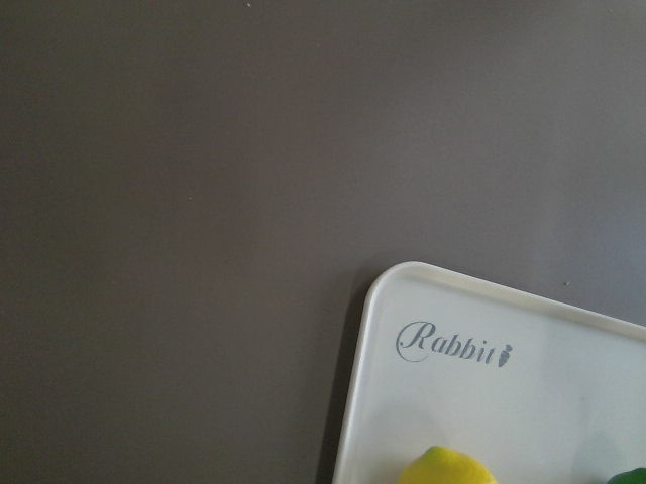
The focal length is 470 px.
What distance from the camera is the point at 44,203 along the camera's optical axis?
9.87 inches

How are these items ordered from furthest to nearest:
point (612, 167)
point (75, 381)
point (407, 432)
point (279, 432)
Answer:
point (612, 167) → point (407, 432) → point (279, 432) → point (75, 381)

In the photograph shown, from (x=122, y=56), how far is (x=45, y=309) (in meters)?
0.15

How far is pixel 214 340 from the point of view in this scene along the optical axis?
0.883 feet

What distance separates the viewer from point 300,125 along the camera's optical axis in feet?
0.99

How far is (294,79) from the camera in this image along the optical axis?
0.995 feet

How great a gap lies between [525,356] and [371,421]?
0.406 ft

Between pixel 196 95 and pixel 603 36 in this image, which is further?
pixel 603 36

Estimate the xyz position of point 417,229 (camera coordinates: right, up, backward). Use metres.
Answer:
(0.064, 0.010, -0.319)

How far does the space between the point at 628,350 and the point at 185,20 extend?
0.40 m

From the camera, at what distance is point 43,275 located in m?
0.25

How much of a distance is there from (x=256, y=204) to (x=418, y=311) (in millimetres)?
126

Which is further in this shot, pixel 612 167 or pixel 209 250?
pixel 612 167

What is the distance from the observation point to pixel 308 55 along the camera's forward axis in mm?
308

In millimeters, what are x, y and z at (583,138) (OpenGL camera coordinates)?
(209, 85, -376)

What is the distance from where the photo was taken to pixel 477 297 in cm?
32.5

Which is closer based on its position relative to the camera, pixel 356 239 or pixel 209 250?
pixel 209 250

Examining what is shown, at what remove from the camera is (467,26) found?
35.2cm

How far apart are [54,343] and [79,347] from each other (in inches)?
0.48

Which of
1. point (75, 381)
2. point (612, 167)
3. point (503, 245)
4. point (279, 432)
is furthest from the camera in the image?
point (612, 167)

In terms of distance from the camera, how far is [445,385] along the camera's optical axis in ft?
1.02

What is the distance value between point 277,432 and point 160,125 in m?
0.19

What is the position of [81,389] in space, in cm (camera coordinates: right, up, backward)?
(-12.7, -7.6, -24.5)
